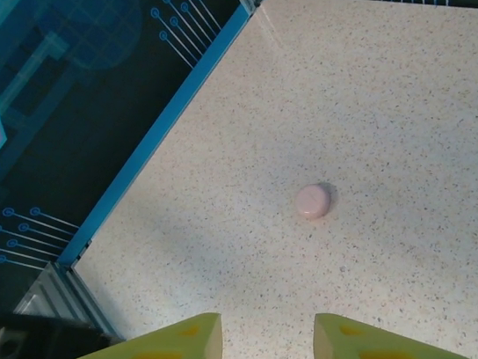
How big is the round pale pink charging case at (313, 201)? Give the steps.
Real size: about 4.5 cm
Edge pixels: (301, 213), (325, 190)
Size in pixels = sqrt((325 - 301)^2 + (213 - 190)^2) = 33 px
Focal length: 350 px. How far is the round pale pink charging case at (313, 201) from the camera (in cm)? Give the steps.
Distance from the camera = focal length * real size / size in pixels = 350 * 4.5 / 33 = 47.7 cm
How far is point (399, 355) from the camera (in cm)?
7.0
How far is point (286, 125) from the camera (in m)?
0.566
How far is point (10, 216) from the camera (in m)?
0.633
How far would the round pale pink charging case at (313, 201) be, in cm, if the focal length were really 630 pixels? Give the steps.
Distance from the camera = focal length * real size / size in pixels = 630 * 4.5 / 33 = 85.9 cm
